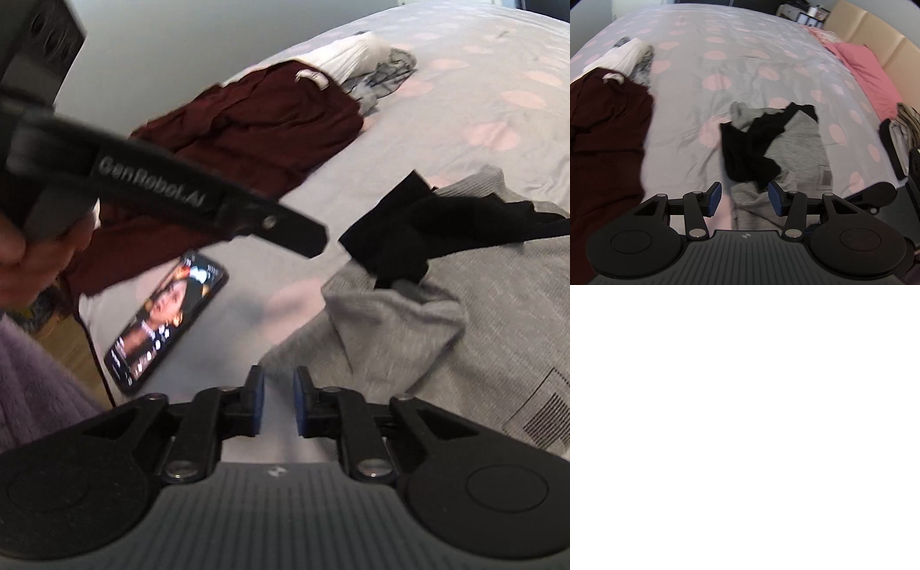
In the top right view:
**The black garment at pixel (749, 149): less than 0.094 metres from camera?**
No.

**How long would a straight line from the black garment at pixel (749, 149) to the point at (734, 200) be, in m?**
0.074 metres.

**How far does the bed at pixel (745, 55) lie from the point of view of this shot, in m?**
0.496 metres.

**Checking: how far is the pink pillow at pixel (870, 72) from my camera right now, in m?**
0.705 metres.

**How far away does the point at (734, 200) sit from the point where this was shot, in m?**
0.216 metres.

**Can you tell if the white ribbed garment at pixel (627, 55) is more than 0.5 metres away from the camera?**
No.

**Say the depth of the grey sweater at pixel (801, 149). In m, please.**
0.277 metres.

